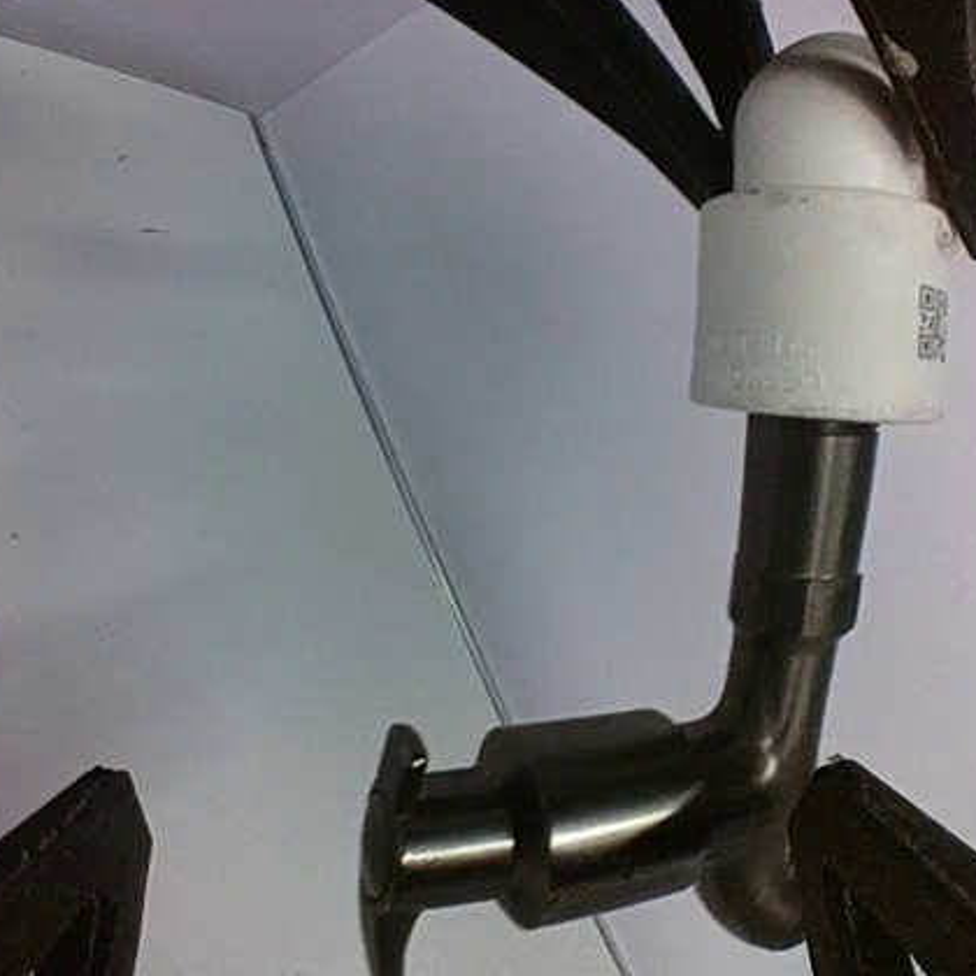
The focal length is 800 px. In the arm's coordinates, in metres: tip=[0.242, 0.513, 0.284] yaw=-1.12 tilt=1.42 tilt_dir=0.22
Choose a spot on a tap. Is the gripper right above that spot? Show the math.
Tap: pixel (672, 791)
Spot straight below the gripper: (459, 826)
Offset right in the image ≈ 0.018 m
Offset up in the image ≈ 0.005 m
Image right, in the arm's axes = (cos(yaw), sin(yaw)) = (cos(-1.12), sin(-1.12)) = (0.436, -0.900)
Image up, in the arm's axes = (-sin(yaw), cos(yaw)) = (0.900, 0.436)
Move = offset right · image right + offset up · image up = 0.018 · (0.436, -0.900) + 0.005 · (0.900, 0.436) = (0.012, -0.014) m
Target = tip + move = (0.242, 0.513) + (0.012, -0.014) = (0.254, 0.499) m
Length of the move = √(0.012² + (-0.014)²) = 0.018 m
Lined up (within 0.02 m)? 0.018 < 0.02, so yes
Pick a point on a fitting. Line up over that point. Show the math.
Fitting: pixel (823, 305)
Spot straight below the gripper: (459, 826)
Offset right in the image ≈ -0.015 m, ignoring height (the point only appears right of the landing spot because of the viewpoint)
Offset up in the image ≈ 0.045 m
Image right, in the arm's axes = (cos(yaw), sin(yaw)) = (cos(-1.12), sin(-1.12)) = (0.436, -0.900)
Image up, in the arm's axes = (-sin(yaw), cos(yaw)) = (0.900, 0.436)
Move = offset right · image right + offset up · image up = -0.015 · (0.436, -0.900) + 0.045 · (0.900, 0.436) = (0.034, 0.033) m
Target = tip + move = (0.242, 0.513) + (0.034, 0.033) = (0.276, 0.546) m
Length of the move = √(0.034² + 0.033²) = 0.047 m
Lined up before the move (within 0.02 m)? 0.047 ≥ 0.02, so no
